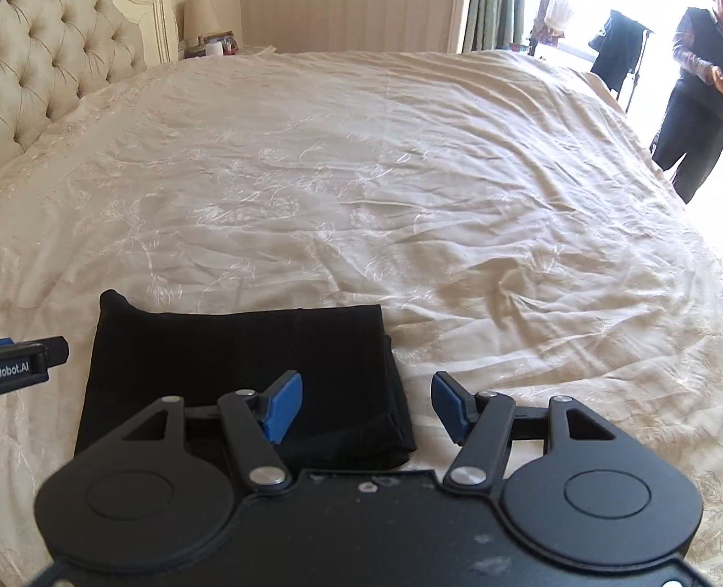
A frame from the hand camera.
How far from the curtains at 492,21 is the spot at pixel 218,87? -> Estimated: 196.9 cm.
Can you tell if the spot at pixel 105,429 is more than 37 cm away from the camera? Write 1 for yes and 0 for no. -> 0
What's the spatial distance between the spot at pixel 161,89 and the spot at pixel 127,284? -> I'd say 82.8 cm.
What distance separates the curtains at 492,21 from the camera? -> 165.6 cm or so.
